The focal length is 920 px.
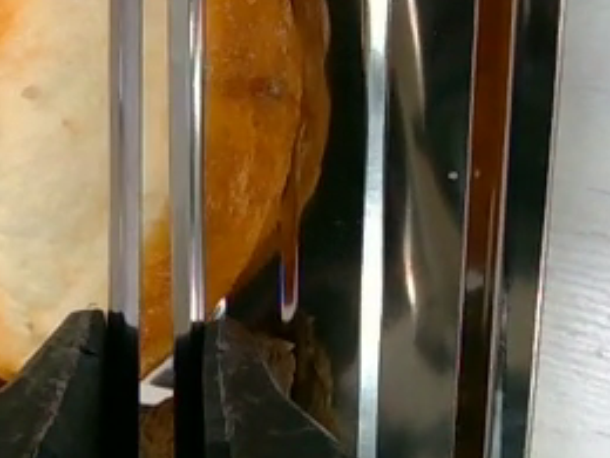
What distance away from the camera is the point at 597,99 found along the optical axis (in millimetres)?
221

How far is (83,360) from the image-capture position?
11.9 cm

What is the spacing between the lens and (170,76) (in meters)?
0.187

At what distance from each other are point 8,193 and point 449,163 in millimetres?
106

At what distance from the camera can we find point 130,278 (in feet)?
0.614

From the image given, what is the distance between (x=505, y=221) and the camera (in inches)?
9.06

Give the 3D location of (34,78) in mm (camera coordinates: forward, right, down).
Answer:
(189, -57, -32)

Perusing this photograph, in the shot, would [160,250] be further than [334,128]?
No

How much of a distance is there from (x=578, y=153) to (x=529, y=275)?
31 mm

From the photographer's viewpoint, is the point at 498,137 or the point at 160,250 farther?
the point at 498,137

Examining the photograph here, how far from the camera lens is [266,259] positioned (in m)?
0.247

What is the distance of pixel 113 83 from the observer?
0.619 feet

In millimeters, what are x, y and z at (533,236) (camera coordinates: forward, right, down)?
(229, 54, 2)

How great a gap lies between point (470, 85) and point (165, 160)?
0.260 ft

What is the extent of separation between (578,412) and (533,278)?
0.039 m

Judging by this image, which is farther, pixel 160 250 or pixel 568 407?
pixel 568 407

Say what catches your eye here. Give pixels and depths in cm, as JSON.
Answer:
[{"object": "oval roll", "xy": [24, 132], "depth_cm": 19.2}]

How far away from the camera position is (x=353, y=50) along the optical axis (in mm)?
231
